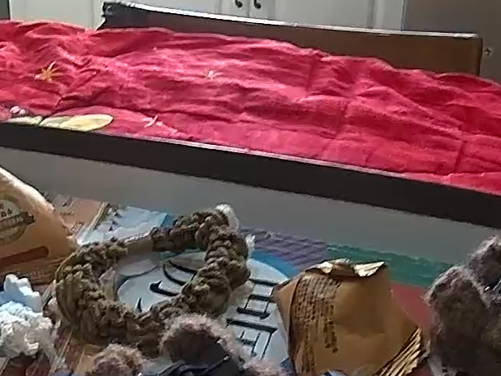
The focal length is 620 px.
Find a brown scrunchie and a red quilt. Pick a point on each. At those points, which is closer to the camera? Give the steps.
Brown scrunchie: pixel (102, 322), depth ≈ 19.9 cm
Red quilt: pixel (147, 84), depth ≈ 45.8 cm
Compare the depths: 19.9 < 45.8
Answer: brown scrunchie
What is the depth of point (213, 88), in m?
0.437
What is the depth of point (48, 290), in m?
0.231
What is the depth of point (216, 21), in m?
0.736
